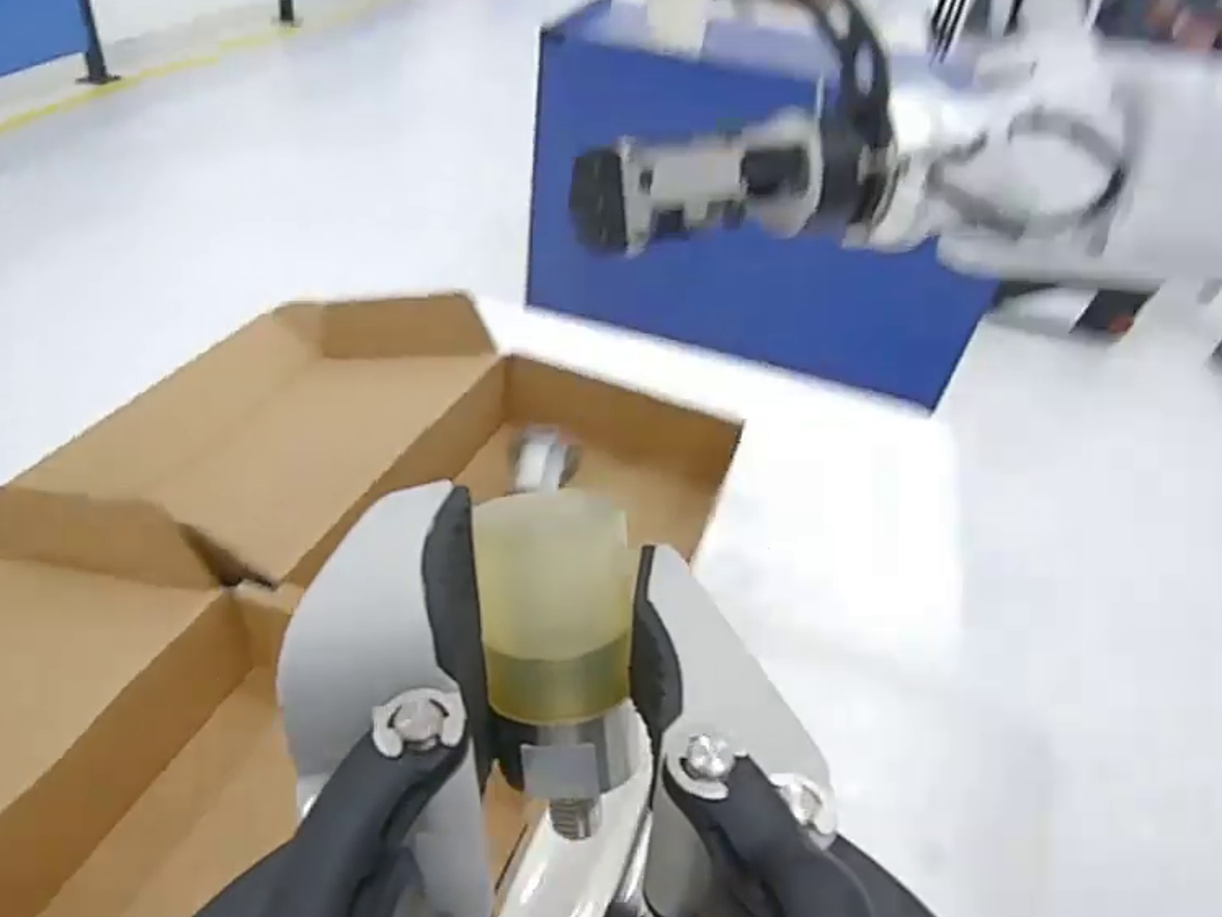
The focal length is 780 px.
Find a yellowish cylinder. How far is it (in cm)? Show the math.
Position in the image: (553, 558)
Endpoints: (549, 492), (569, 722)
Size in the image = sqrt((569 - 549)**2 + (722 - 492)**2) = 231 px
Physical size ~ 3.7 cm
Depth = focal length * physical size / size in the image = 780 * 3.7 / 231 = 12.5 cm
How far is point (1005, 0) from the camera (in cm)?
199.0
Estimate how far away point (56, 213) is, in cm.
235.1
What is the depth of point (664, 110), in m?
0.95
